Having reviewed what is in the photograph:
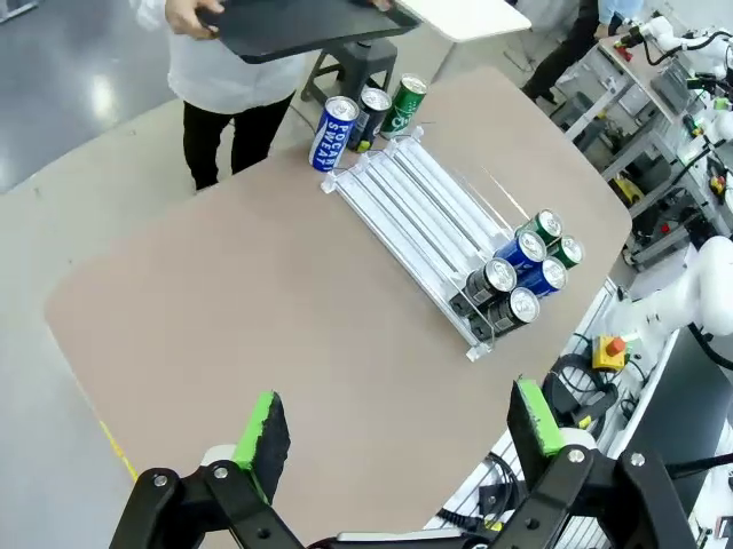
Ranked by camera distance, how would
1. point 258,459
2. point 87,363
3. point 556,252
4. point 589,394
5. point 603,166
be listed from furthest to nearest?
point 603,166 → point 589,394 → point 556,252 → point 87,363 → point 258,459

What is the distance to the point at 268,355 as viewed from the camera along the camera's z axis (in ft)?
1.795

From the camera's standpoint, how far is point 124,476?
109.9cm

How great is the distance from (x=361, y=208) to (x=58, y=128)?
5.619 ft

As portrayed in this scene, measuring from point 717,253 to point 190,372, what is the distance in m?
1.032

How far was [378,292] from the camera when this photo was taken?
25.01 inches

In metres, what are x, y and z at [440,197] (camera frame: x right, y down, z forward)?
(0.136, -0.151, 0.742)

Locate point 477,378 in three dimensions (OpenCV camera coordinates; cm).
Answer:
(17.7, 15.6, 63.3)

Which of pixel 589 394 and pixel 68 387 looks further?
pixel 68 387

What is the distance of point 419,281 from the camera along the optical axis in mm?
657

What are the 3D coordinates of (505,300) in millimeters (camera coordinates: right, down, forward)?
(198, 29, 564)

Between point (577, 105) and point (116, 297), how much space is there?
2561 millimetres

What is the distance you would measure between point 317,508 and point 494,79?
1055 millimetres

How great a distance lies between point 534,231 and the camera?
0.625 m

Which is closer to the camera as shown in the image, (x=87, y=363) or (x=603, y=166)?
(x=87, y=363)

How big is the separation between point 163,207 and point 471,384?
1.381m

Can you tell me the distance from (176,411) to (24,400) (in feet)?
3.711

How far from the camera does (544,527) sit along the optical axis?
0.071 meters

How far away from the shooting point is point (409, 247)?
2.213 feet

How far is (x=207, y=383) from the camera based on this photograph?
50.7 cm

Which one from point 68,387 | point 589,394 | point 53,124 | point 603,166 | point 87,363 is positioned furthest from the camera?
point 603,166

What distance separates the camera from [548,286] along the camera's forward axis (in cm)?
57.1

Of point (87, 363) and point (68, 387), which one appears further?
point (68, 387)
